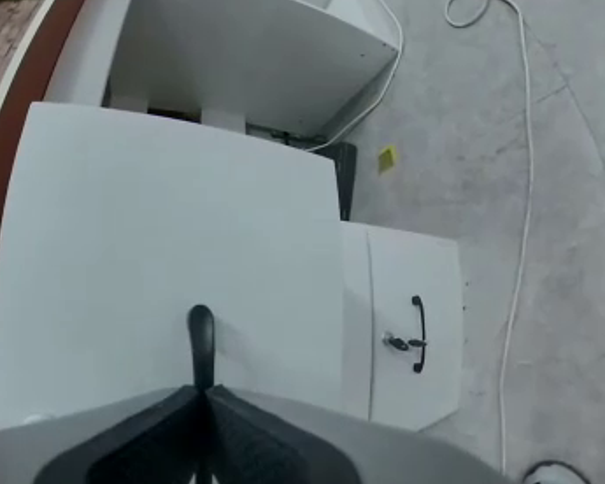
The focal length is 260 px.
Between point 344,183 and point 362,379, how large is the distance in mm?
567

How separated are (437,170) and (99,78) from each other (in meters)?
0.645

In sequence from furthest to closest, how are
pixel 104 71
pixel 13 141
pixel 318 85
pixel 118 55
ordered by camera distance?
pixel 318 85 > pixel 118 55 > pixel 104 71 > pixel 13 141

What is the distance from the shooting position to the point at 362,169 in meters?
0.777

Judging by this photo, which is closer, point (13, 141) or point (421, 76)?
point (13, 141)

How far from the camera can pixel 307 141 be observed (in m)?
0.982

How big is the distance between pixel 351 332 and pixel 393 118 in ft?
1.891

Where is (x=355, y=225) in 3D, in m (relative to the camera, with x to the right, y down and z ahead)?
(0.074, -0.023, 0.389)

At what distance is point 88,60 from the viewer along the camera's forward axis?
9.51 inches

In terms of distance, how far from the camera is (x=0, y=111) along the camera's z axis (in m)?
0.122

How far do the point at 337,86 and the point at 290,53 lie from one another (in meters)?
0.191

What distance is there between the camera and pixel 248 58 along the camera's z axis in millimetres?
611

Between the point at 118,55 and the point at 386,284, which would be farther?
the point at 118,55

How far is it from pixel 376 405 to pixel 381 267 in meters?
0.193

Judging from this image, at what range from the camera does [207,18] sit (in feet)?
1.555

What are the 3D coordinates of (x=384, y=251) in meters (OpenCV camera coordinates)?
(0.122, 0.013, 0.410)

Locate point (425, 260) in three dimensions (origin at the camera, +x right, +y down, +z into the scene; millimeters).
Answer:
(209, 29, 465)

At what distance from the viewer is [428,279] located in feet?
1.512

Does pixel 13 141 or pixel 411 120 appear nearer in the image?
pixel 13 141

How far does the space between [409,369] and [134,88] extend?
0.916m

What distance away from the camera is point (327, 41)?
60.2 cm

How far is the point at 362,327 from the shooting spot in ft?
1.176

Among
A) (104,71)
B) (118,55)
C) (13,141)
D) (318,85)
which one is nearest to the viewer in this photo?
(13,141)
